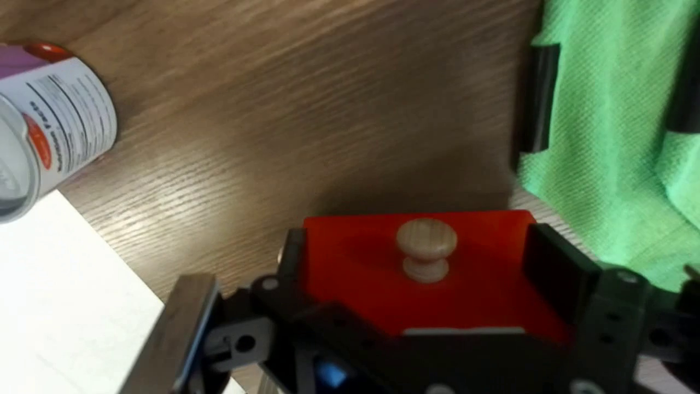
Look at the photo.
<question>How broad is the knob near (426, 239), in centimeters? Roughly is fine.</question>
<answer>2cm wide.</answer>
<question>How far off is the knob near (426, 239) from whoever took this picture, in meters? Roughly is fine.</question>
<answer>Roughly 0.16m.</answer>
